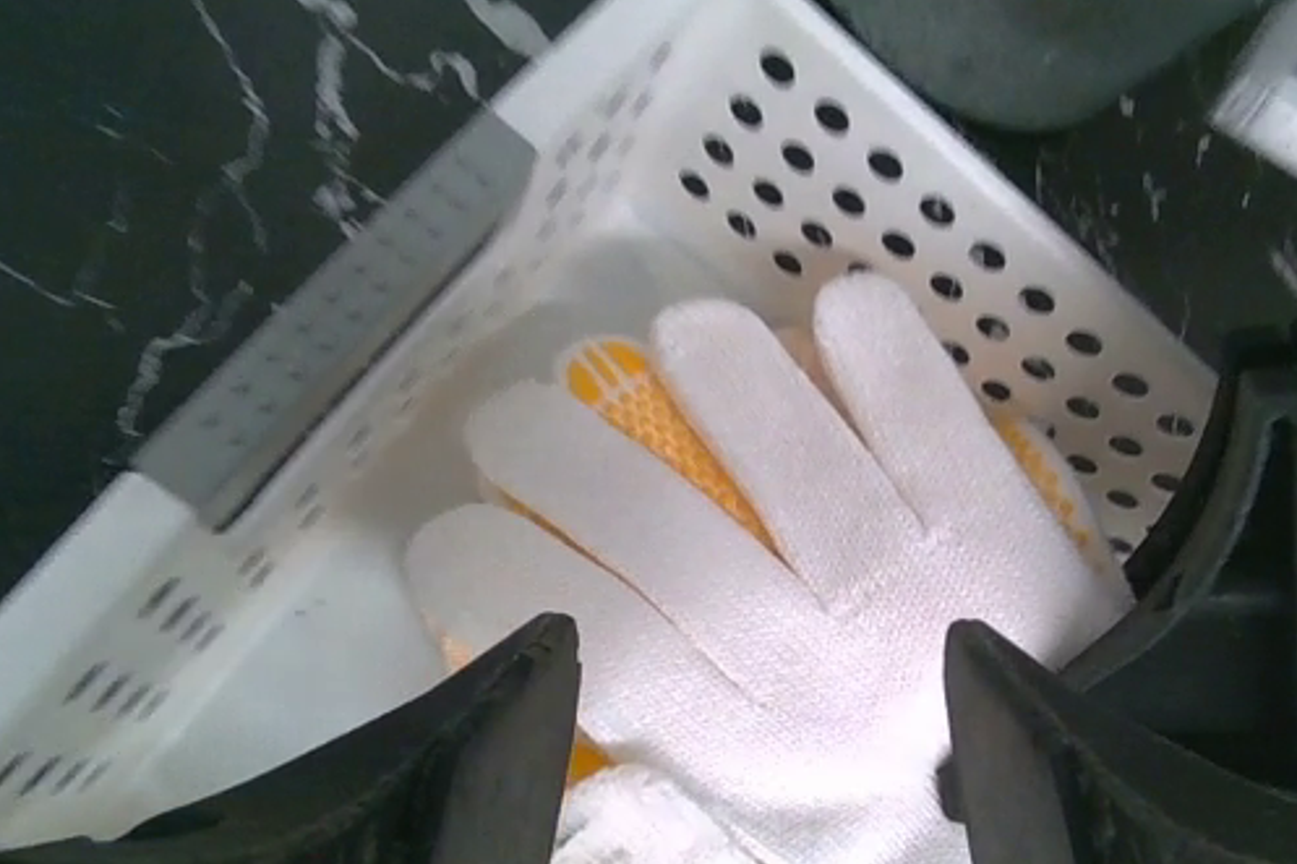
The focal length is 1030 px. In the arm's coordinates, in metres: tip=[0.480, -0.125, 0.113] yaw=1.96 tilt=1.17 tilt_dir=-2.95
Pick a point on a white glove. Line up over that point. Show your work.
White glove: at (771, 862)
Going straight down, the gripper lands at: (622, 681)
Error right in the picture ≈ 0.034 m
Error up in the picture ≈ -0.037 m
Picture right, in the arm's axes = (cos(yaw), sin(yaw)) = (cos(1.96), sin(1.96)) = (-0.379, 0.925)
Picture up, in the arm's axes = (-sin(yaw), cos(yaw)) = (-0.925, -0.379)
Move = error right × picture right + error up × picture up = 0.034 × (-0.379, 0.925) + (-0.037) × (-0.925, -0.379) = (0.021, 0.045) m
Target = tip + move = (0.480, -0.125) + (0.021, 0.045) = (0.501, -0.080) m
Distance to move = √(0.021² + 0.045²) = 0.050 m
Lined up already (within 0.02 m)? 0.050 ≥ 0.02, so no
